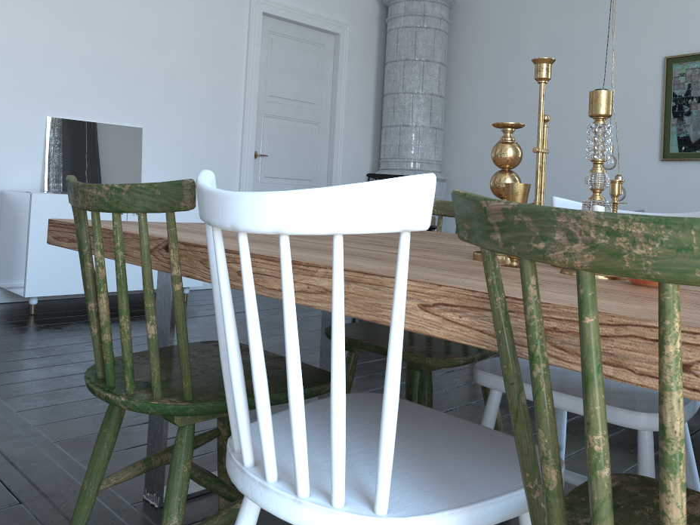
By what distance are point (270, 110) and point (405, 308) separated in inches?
205

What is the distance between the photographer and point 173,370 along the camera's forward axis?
1.37 metres

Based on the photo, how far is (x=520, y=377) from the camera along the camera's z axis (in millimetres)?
684

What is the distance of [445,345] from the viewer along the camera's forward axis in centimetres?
175

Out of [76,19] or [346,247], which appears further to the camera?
[76,19]

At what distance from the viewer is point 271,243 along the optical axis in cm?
128

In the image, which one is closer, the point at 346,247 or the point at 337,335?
the point at 337,335

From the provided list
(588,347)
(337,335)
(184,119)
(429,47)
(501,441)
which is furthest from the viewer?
(429,47)

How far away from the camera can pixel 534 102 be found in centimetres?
588

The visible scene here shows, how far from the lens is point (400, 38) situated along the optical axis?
615 centimetres

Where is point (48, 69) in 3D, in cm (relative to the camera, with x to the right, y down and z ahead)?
(-204, -130, 433)

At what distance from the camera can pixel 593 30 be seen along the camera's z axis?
5451 millimetres

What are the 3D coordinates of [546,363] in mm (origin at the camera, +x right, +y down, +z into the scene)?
(179, 90, 626)

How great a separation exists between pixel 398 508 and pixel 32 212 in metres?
3.63

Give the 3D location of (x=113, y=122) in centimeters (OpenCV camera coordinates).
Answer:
(-171, -101, 470)

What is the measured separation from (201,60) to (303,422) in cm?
480

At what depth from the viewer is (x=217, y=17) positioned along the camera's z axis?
518cm

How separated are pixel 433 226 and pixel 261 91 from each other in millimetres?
2089

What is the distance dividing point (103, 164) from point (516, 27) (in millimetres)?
3853

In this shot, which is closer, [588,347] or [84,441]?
[588,347]

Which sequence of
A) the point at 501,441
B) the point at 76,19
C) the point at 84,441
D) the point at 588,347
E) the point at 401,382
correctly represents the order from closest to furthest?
the point at 588,347 < the point at 501,441 < the point at 84,441 < the point at 401,382 < the point at 76,19

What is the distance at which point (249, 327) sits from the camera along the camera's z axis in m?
0.84

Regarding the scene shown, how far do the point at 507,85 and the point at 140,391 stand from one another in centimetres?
551
